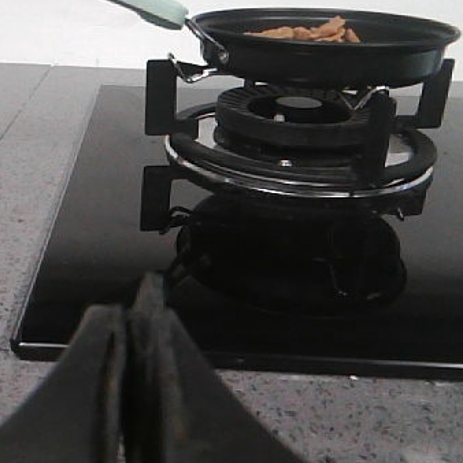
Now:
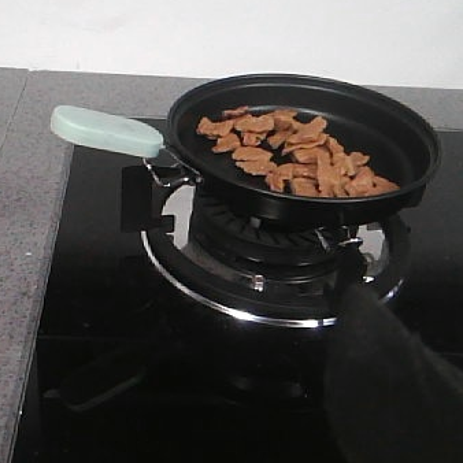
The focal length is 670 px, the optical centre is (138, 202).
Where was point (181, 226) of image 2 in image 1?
[205, 137]
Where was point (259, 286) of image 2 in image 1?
[286, 165]
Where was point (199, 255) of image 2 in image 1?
[224, 149]
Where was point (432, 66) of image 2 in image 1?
hidden
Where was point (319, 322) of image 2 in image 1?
[350, 194]
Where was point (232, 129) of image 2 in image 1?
hidden
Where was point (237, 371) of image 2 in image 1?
[269, 224]
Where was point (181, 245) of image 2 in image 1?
[205, 145]
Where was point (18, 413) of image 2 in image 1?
[45, 246]
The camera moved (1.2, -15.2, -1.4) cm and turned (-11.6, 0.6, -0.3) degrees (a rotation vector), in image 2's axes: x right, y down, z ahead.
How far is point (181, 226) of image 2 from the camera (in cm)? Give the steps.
Same point in image 1: (205, 137)
Lens distortion: small
Without the rotation = (205, 137) rotated by (11.6, -0.6, 0.3) degrees = (201, -4)
Shift in y = -4 - 226 = -230 px
Pixels from centre = -4 - 202 = -206 px
Depth = (focal length * move down - pixels from centre * move ahead) / shift = (670 * (-15.2) - (-206) * (-1.4)) / (-230) = (-10184 - 288.4) / (-230) = -10472.4 / (-230) = 45.5 cm
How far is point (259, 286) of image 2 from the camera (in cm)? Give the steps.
Same point in image 1: (286, 165)
Lens distortion: small
Without the rotation = (286, 165) rotated by (11.6, -0.6, 0.3) degrees = (284, 27)
Shift in y = 27 - 286 = -259 px
Pixels from centre = 27 - 202 = -175 px
Depth = (focal length * move down - pixels from centre * move ahead) / shift = (670 * (-15.2) - (-175) * (-1.4)) / (-259) = (-10184 - 245) / (-259) = -10429 / (-259) = 40.3 cm
